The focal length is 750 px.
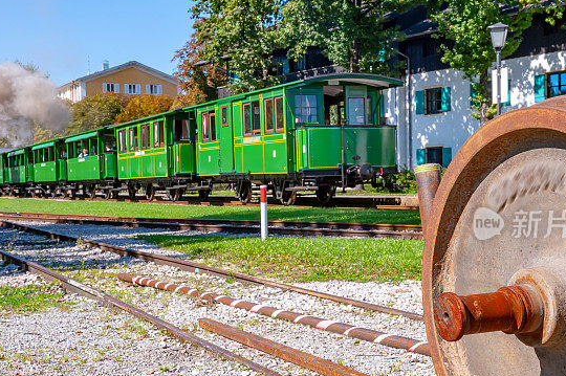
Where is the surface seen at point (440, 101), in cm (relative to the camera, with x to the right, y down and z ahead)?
(751, -413, 3570)

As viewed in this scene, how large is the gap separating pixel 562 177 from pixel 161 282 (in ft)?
20.0

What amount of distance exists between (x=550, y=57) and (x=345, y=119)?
46.9 feet

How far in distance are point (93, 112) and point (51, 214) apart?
47911 mm

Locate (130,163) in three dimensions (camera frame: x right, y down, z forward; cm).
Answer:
(-642, -101, 3153)

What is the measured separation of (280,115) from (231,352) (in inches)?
625

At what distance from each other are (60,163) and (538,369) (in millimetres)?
39031

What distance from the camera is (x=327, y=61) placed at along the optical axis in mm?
42688

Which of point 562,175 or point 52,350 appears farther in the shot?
point 52,350

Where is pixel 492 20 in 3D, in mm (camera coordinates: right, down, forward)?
(8106, -6490, 29226)

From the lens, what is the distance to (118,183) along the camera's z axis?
33.7 meters

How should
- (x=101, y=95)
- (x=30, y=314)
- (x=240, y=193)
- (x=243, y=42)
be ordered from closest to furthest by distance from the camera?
(x=30, y=314) → (x=240, y=193) → (x=243, y=42) → (x=101, y=95)

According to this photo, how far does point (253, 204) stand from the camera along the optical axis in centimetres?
2296

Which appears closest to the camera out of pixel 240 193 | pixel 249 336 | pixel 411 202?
pixel 249 336

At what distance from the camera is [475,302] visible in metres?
2.25

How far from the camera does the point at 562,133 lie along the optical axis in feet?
7.31

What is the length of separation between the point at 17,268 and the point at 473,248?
880 centimetres

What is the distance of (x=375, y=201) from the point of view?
20.5m

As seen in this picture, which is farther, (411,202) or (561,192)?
(411,202)

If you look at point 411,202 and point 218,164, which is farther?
point 218,164

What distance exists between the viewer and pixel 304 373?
172 inches

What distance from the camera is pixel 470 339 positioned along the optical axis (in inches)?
106

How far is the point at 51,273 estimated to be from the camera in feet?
29.3
